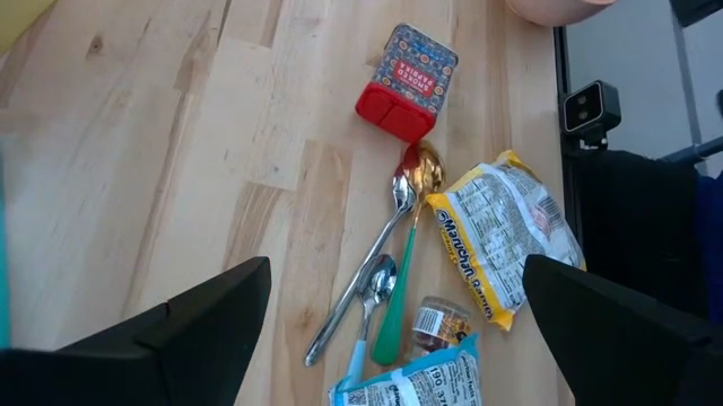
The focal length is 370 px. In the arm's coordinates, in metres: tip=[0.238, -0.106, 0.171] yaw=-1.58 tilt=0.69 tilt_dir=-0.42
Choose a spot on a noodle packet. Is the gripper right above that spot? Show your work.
Noodle packet: at (498, 214)
Going straight down, the gripper lands at: (304, 294)
Offset right in the picture ≈ 0.153 m
Offset up in the picture ≈ 0.063 m
Picture right, in the arm's axes = (cos(yaw), sin(yaw)) = (cos(-1.58), sin(-1.58)) = (-0.009, -1.000)
Picture up, in the arm's axes = (-sin(yaw), cos(yaw)) = (1.000, -0.009)
Move = offset right * picture right + offset up * picture up = 0.153 * (-0.009, -1.000) + 0.063 * (1.000, -0.009) = (0.062, -0.154) m
Goal = tip + move = (0.238, -0.106) + (0.062, -0.154) = (0.300, -0.260) m
Distance to move = sqrt(0.062^2 + (-0.154)^2) = 0.166 m
Lined up (within 0.02 m)? 0.166 >= 0.02, so no
